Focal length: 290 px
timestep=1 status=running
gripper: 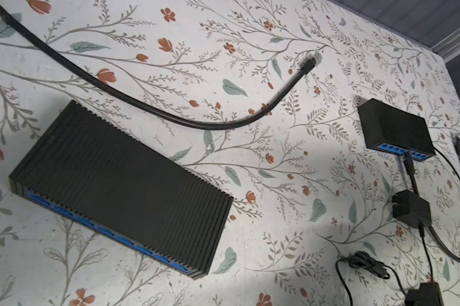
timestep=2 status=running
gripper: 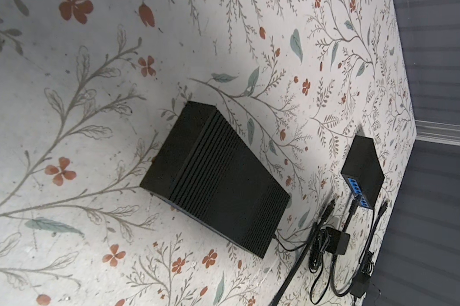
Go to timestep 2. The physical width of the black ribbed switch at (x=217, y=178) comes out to 6.5 centimetres.
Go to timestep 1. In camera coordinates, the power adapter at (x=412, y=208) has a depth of 39.5 centimetres.
